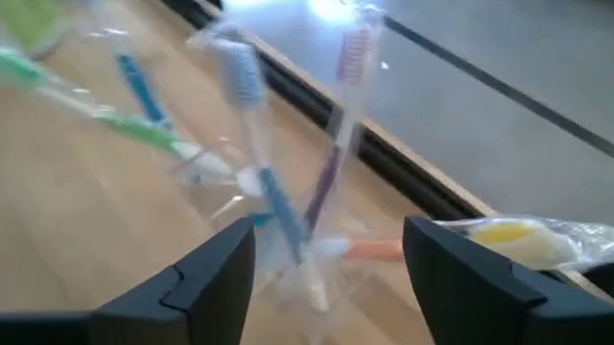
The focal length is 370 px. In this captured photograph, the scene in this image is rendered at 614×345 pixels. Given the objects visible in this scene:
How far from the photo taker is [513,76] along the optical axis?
5.693 feet

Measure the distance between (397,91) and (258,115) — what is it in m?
1.596

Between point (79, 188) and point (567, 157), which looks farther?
point (567, 157)

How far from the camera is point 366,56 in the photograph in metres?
0.184

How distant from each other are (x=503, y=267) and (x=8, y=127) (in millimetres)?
425

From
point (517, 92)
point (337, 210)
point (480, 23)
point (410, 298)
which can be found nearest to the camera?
point (410, 298)

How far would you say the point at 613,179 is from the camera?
143.0 cm

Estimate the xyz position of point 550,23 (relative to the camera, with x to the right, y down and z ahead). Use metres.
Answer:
(1.302, -0.799, 1.969)

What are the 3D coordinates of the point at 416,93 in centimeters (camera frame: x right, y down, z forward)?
(48.9, -35.6, 166.3)

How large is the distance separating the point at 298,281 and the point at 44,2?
404mm

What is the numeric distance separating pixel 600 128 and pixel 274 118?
176.4cm

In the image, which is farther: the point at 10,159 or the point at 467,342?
the point at 10,159

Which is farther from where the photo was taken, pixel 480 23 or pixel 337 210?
pixel 480 23

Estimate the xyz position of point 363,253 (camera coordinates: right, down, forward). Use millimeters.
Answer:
(30, 43, 198)

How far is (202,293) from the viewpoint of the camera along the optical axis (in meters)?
0.063

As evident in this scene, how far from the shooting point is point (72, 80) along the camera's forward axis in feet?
1.253

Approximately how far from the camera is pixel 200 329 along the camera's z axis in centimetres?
6.2

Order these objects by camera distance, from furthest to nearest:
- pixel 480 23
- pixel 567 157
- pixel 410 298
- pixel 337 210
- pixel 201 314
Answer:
pixel 480 23, pixel 567 157, pixel 337 210, pixel 410 298, pixel 201 314

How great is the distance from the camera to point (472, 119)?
1.585 m

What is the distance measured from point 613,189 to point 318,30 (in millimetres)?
1425

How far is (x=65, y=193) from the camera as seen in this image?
30.4 cm

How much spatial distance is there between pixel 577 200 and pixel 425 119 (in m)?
0.630

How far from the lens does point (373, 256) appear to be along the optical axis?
0.631 ft
